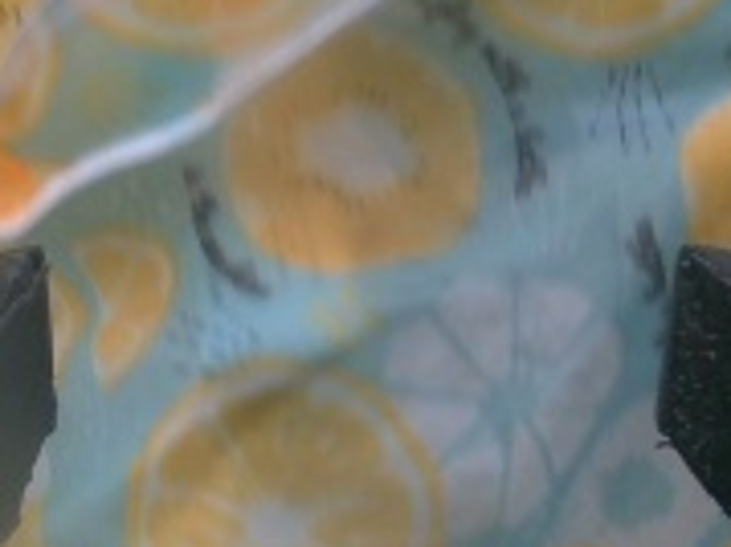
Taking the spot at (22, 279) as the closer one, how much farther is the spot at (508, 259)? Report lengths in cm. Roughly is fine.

6

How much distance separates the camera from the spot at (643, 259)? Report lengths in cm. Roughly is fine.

16

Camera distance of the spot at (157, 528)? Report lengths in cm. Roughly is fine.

15

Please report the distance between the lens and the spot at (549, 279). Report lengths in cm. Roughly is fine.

16

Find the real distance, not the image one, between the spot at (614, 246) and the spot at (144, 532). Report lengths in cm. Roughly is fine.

9

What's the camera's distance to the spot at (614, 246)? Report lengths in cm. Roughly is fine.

16

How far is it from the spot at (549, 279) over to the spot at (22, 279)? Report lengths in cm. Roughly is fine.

9

